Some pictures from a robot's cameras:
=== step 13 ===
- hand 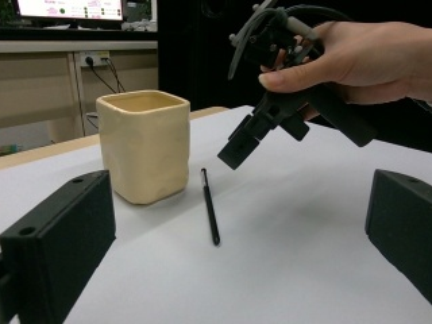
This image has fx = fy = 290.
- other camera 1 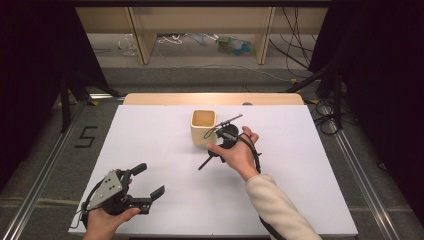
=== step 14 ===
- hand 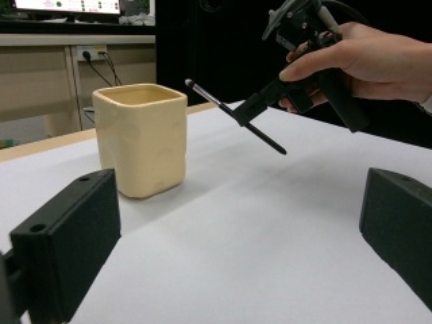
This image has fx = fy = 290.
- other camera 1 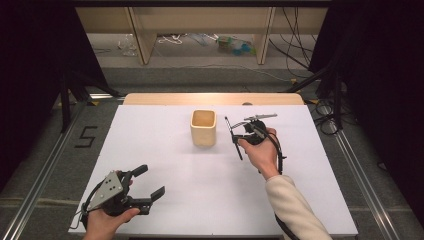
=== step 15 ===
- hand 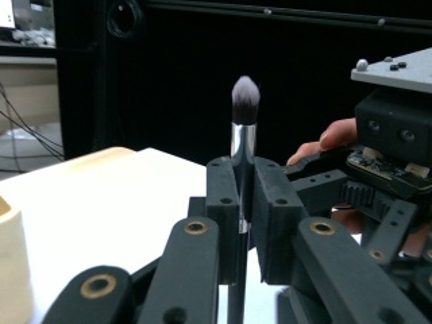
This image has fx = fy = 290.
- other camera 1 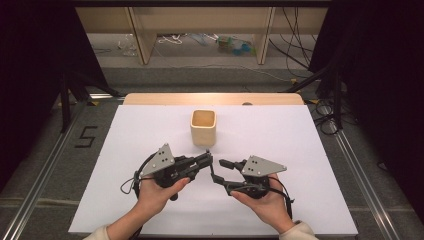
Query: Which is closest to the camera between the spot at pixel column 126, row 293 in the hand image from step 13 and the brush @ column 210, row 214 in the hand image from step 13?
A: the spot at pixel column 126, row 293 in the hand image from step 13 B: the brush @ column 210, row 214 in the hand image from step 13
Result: A: the spot at pixel column 126, row 293 in the hand image from step 13
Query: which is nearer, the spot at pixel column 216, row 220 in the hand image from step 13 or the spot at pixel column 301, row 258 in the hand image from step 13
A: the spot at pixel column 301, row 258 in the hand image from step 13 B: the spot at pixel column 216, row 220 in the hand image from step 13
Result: A: the spot at pixel column 301, row 258 in the hand image from step 13
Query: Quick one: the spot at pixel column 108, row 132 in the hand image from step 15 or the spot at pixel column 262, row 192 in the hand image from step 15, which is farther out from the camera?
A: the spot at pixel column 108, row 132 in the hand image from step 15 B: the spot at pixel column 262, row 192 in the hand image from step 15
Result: A: the spot at pixel column 108, row 132 in the hand image from step 15
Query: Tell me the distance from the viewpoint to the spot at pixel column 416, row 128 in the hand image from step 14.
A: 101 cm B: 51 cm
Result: A: 101 cm
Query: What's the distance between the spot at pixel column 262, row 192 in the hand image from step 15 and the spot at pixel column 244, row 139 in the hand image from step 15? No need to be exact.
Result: 2 cm.
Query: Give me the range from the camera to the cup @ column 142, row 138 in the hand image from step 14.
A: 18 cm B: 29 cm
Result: B: 29 cm
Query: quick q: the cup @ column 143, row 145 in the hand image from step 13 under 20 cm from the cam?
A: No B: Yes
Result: A: No
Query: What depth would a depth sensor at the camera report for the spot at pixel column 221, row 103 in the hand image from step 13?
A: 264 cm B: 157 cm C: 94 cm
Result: B: 157 cm
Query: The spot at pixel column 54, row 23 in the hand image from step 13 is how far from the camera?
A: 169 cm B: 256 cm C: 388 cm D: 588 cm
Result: A: 169 cm
